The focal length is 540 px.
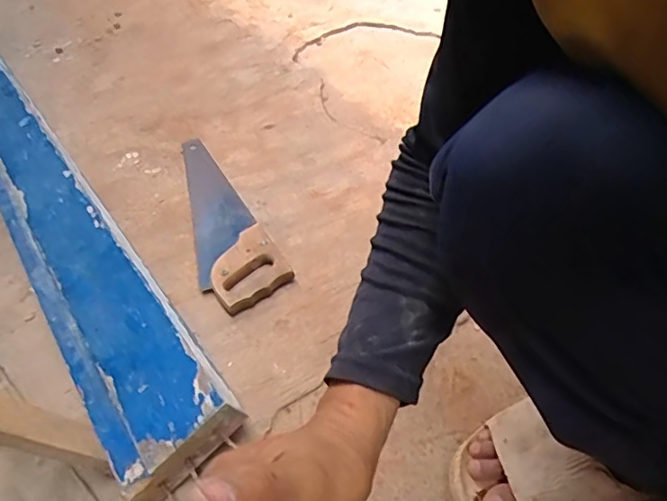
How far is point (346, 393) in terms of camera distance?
33.3cm

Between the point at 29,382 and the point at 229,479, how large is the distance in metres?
0.57

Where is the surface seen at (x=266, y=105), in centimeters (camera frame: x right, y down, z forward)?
(-15.1, -33.0, 124.4)

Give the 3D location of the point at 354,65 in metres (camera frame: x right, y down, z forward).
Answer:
(0.053, -0.471, 1.377)

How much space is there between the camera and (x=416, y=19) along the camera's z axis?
4.933 ft

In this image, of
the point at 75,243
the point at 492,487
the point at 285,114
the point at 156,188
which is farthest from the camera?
the point at 285,114

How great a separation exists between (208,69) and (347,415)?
127.0 cm

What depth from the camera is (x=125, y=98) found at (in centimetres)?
131.9

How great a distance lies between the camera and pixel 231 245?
86.0 centimetres

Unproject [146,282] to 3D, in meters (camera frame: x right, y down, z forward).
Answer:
(-0.236, 0.040, 0.696)

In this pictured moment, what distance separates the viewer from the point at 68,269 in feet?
2.48

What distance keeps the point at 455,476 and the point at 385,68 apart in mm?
1053

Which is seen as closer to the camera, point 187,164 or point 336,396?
point 336,396

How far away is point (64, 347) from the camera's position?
0.70 metres

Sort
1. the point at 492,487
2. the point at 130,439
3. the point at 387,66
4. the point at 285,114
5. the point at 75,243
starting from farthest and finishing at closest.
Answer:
the point at 387,66
the point at 285,114
the point at 75,243
the point at 130,439
the point at 492,487

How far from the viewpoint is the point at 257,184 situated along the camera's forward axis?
1007mm

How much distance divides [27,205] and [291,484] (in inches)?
31.81

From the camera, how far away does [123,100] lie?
1.31 metres

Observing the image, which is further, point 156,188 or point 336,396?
point 156,188

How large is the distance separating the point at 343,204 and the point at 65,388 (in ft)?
1.63

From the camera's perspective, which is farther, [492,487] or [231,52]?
[231,52]

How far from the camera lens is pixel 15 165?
3.220 feet

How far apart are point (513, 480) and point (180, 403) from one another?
0.34 m
